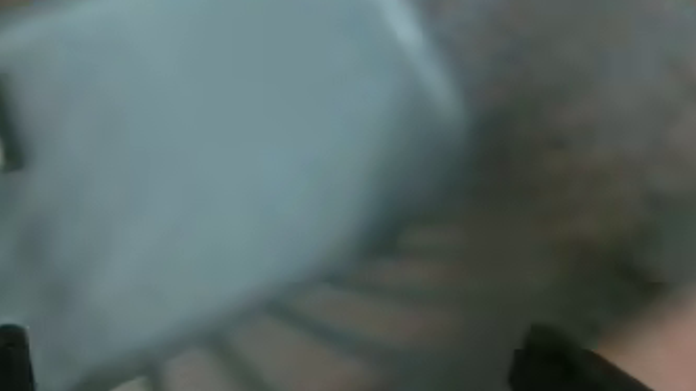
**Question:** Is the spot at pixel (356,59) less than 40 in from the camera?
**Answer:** Yes

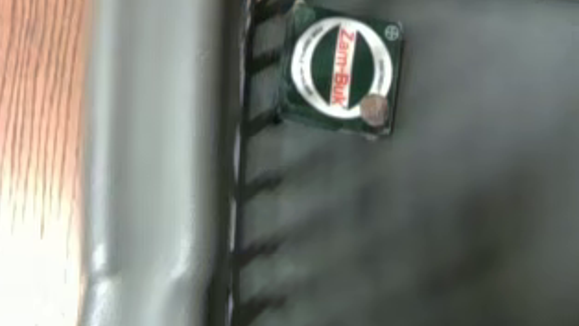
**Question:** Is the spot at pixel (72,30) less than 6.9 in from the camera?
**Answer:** No

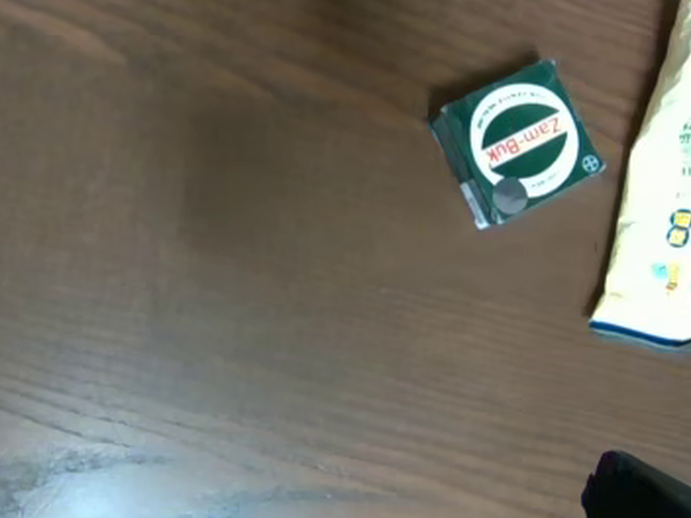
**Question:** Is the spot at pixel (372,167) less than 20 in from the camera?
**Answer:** Yes

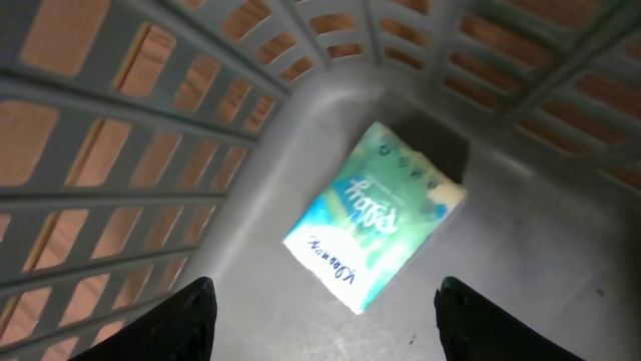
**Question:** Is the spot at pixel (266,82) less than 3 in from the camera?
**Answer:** No

